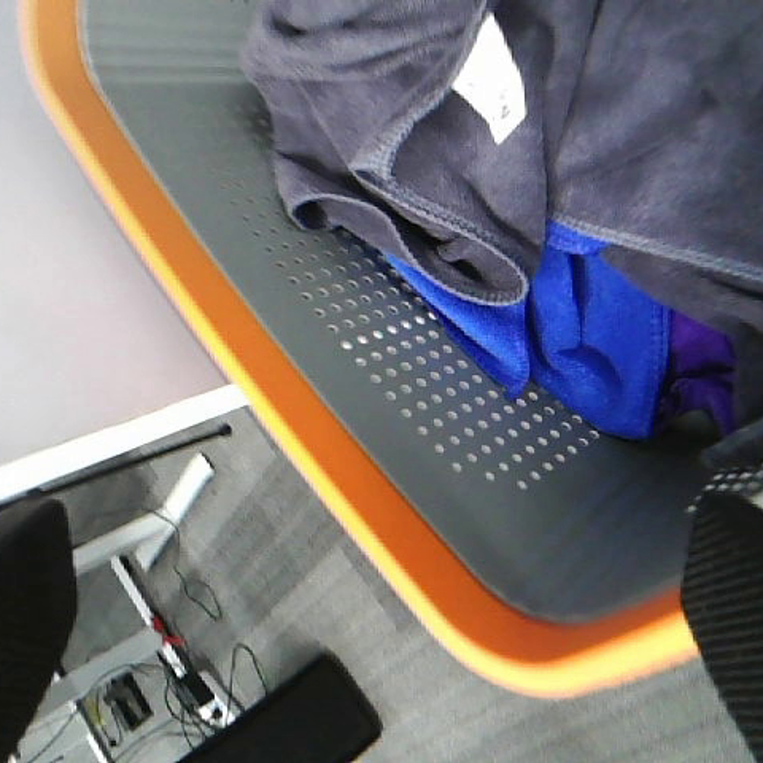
For alignment with the towel located at (x=701, y=145), what lateral step should the arm take? Tell me briefly.
12.3 cm to the right or so.
How far should the fingers shift up or down, in the wrist frame, to be in line with the towel located at (x=701, y=145)? Answer in a sentence.
The towel located at (x=701, y=145) is 3.8 cm up.
In the approach direction, what's the distance between the fingertips and the towel located at (x=701, y=145)? Tell me briefly.
Around 20.0 cm forward.
